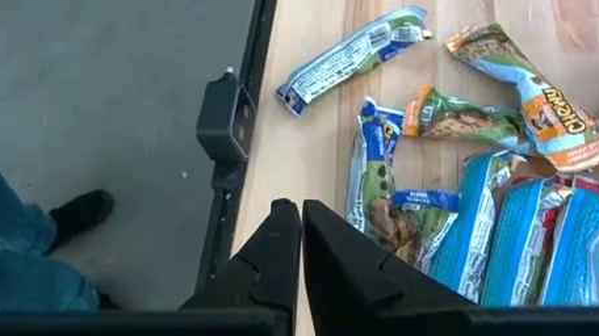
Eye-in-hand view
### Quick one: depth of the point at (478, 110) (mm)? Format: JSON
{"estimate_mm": 308}

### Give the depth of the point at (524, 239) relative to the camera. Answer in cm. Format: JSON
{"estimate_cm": 26.0}

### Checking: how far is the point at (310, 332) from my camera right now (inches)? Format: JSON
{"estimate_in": 10.8}

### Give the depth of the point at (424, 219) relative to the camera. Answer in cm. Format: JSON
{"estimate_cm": 26.3}

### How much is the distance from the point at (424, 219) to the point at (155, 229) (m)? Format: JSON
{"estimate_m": 1.047}

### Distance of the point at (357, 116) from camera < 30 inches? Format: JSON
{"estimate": true}

